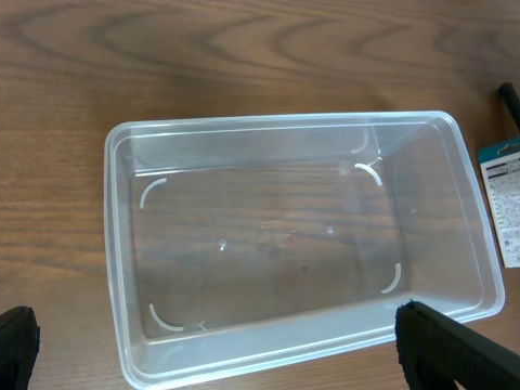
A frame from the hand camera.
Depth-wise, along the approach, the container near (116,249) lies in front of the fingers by 12.5 cm.
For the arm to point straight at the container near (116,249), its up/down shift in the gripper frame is 6.4 cm down.
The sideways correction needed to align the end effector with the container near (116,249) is 7.5 cm left.
